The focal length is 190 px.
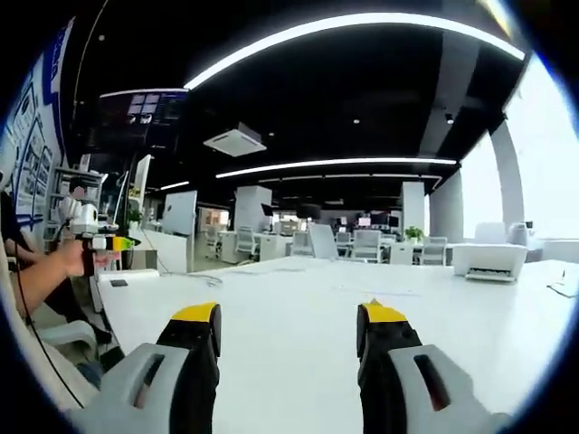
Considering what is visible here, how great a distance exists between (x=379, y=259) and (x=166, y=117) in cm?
309.6

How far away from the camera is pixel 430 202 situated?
475.5 cm

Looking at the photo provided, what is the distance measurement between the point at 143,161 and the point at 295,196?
3878mm

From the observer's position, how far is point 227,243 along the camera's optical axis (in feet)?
14.178

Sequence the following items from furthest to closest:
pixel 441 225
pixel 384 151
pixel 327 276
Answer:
1. pixel 441 225
2. pixel 384 151
3. pixel 327 276

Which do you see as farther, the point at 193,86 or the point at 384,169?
the point at 384,169

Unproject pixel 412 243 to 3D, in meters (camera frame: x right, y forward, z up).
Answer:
(2.154, 2.827, -0.424)

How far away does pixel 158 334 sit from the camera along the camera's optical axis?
0.208 metres

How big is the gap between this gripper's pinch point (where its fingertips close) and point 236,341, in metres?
0.205

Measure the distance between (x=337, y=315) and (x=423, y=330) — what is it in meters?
0.196

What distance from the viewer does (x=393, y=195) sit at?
4861 millimetres

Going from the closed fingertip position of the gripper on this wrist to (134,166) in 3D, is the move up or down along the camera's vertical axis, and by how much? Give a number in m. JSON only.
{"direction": "up", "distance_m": 0.330}

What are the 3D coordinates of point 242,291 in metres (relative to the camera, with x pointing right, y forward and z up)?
(-0.130, 0.499, -0.203)

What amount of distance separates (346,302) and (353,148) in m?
3.869

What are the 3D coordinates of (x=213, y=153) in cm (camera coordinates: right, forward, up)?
(-177.4, 407.5, 156.8)

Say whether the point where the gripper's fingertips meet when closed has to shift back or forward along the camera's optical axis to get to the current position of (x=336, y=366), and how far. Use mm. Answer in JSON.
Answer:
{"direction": "forward", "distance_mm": 67}

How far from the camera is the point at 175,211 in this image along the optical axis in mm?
2471

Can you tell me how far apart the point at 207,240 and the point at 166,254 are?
2992mm

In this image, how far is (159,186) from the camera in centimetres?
426.8

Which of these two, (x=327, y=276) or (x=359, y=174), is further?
(x=359, y=174)

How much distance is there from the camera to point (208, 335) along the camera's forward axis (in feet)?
0.227

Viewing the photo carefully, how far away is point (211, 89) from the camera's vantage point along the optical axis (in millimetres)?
2038

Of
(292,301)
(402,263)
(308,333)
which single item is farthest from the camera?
(402,263)

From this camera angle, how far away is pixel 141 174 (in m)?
2.593

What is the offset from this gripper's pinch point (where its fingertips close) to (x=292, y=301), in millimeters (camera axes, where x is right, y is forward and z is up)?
(-2, 331, -155)

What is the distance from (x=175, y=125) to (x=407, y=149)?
4083mm
